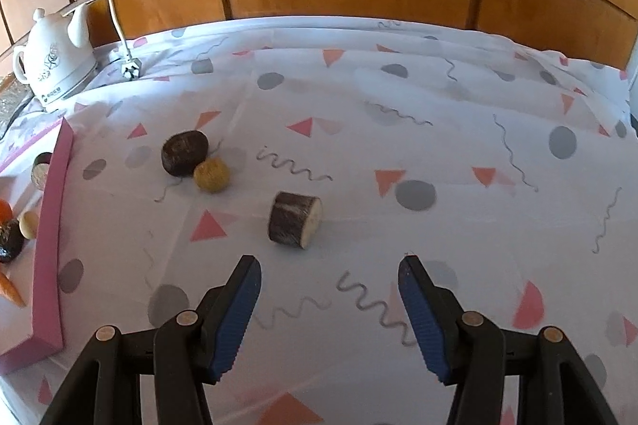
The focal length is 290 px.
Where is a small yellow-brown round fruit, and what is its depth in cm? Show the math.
Location: (211, 174)
Opposite edges: (201, 163), (224, 190)
Size in pixels = √((224 - 201)² + (190 - 163)²) = 35 px
Physical size ≈ 2.6 cm
Distance from the camera = focal length × physical size / size in pixels = 290 × 2.6 / 35 = 21.5 cm
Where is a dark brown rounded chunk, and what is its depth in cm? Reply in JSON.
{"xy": [184, 153], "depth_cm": 21.2}
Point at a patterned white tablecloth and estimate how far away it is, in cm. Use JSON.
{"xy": [455, 146], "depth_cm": 23.9}
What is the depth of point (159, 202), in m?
0.203
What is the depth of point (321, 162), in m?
0.230
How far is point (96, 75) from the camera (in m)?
0.391
